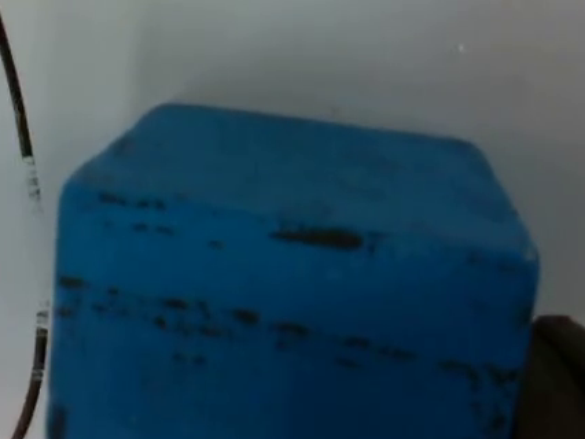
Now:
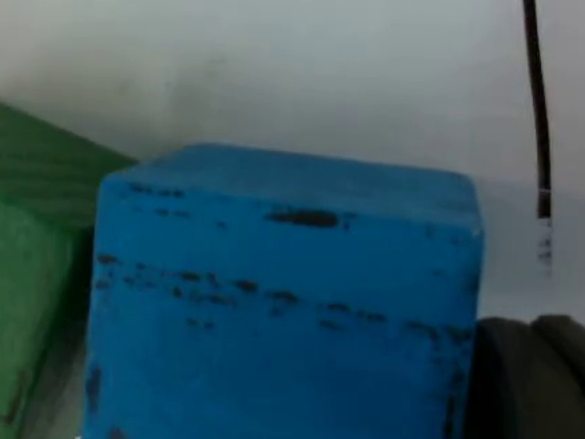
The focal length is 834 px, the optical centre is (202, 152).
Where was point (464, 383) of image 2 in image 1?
on the gripper
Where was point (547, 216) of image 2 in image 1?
[32, 153]
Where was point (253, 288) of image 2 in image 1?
moved
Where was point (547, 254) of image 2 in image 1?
[37, 190]
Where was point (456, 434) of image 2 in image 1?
on the gripper
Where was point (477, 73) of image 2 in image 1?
out of view
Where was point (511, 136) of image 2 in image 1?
out of view
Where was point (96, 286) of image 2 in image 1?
moved
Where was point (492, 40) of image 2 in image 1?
out of view
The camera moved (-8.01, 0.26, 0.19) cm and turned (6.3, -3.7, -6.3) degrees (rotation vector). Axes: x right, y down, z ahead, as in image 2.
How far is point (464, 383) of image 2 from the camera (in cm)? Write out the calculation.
Match in image 1: it moves with the camera, so can't triangulate
Estimated depth ≈ 9.9 cm
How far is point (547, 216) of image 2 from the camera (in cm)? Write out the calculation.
Match in image 1: (32, 153)
Lens distortion: small
Corrected for the turn = (32, 153) rotated by (-6.3, 3.7, 6.3) degrees = (83, 229)
Disparity in x = 83 − 547 = -464 px
Pixels from centre = 83 − 202 = -119 px
Depth = (focal length × move right − pixels from centre × move ahead) ÷ disparity = (834 × (-8.01) − (-119) × 0.19) ÷ (-464) = (-6680.34 − (-22.61)) ÷ (-464) = -6657.73 ÷ (-464) = 14.3 cm
